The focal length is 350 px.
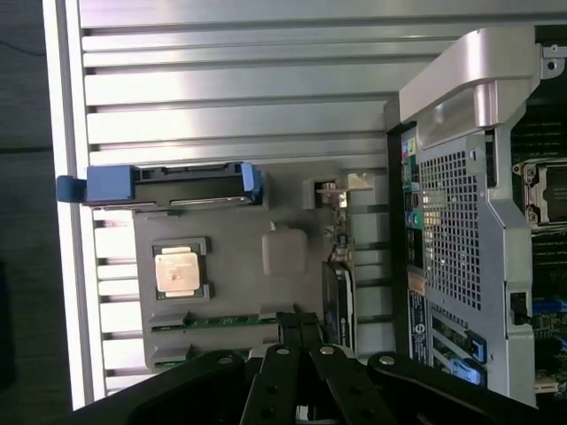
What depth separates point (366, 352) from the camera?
0.376 metres

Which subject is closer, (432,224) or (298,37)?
(432,224)

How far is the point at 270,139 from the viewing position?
14.49 inches

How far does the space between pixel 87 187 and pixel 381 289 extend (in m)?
0.296

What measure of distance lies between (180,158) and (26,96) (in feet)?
3.970

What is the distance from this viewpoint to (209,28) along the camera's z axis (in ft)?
1.197

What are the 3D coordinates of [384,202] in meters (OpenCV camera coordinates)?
(0.108, -0.015, 0.373)

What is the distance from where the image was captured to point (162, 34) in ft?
1.192

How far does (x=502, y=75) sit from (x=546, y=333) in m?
0.300

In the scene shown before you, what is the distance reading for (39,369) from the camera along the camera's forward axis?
4.019 ft

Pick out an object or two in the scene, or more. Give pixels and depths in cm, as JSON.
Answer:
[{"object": "hard drive", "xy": [168, 184], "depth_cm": 21.3}, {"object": "processor chip", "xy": [181, 270], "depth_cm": 34.8}]

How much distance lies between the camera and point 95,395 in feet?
1.212

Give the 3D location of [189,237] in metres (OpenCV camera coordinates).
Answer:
(-0.096, 0.022, 0.358)

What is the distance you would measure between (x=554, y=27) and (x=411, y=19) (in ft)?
0.641

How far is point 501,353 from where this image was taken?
21.3 cm

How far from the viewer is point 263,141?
0.368m

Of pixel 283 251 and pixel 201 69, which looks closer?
pixel 283 251

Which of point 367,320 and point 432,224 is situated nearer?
point 432,224
